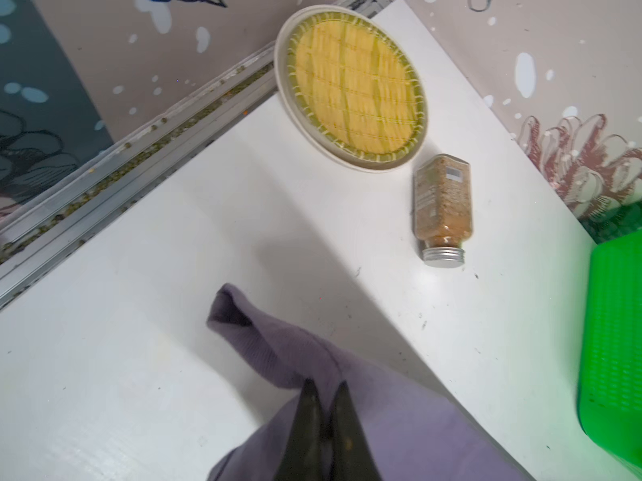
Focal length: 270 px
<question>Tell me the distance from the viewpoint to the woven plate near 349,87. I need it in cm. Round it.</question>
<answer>It's roughly 32 centimeters from the lens.</answer>
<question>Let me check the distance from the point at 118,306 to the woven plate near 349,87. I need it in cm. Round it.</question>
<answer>About 31 centimeters, straight-line.</answer>
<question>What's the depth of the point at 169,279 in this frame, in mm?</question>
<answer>That's 218 millimeters.</answer>
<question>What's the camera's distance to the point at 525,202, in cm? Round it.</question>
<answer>The point at 525,202 sits about 43 centimeters away.</answer>
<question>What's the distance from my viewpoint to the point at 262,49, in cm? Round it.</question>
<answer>I'd say 35 centimeters.</answer>
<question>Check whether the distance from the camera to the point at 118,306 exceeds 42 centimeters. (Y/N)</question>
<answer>N</answer>
